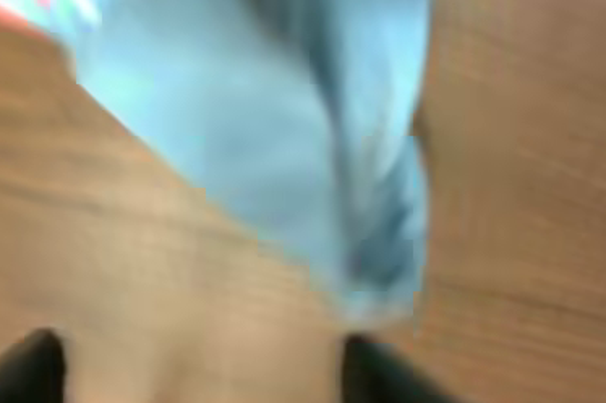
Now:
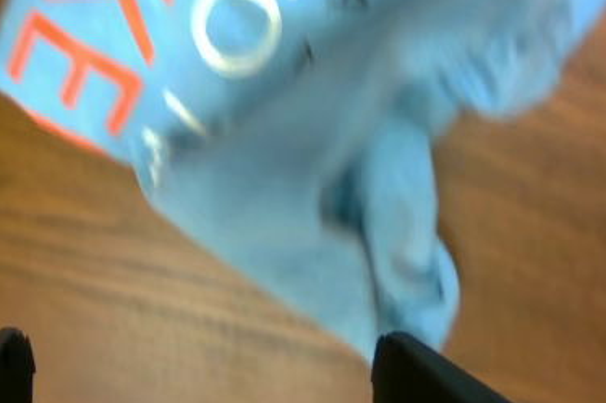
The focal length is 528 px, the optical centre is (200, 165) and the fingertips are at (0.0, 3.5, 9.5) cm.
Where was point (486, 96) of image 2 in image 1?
out of view
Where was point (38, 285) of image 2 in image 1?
out of view
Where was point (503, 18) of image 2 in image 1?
out of view
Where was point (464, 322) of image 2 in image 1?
[447, 206]
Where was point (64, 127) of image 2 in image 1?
out of view
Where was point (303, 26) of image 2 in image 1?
out of view
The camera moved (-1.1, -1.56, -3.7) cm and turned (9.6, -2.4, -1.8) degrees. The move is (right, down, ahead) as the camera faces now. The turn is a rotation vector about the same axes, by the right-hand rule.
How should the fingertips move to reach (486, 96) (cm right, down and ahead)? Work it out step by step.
Match in image 1: out of view, so can't triangulate
Depth: about 18.4 cm
Right of the camera = (x - centre x) * depth / focal length = (486 - 200) * 18.4 / 528 = 10.0 cm
Down from the camera = (y - centre y) * depth / focal length = (96 - 165) * 18.4 / 528 = -2.4 cm
Offset = (right, down, depth) - fingertips = (10.0, -2.4, 18.4) - (0.0, 3.5, 9.5) = (10.0, -5.9, 8.9) cm
Between the fingers? no
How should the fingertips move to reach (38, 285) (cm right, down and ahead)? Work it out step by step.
Match in image 1: out of view, so can't triangulate
Depth: about 30.1 cm
Right of the camera = (x - centre x) * depth / focal length = (38 - 200) * 30.1 / 528 = -9.2 cm
Down from the camera = (y - centre y) * depth / focal length = (285 - 165) * 30.1 / 528 = 6.8 cm
Offset = (right, down, depth) - fingertips = (-9.2, 6.8, 30.1) - (0.0, 3.5, 9.5) = (-9.2, 3.3, 20.6) cm
Between the fingers? no
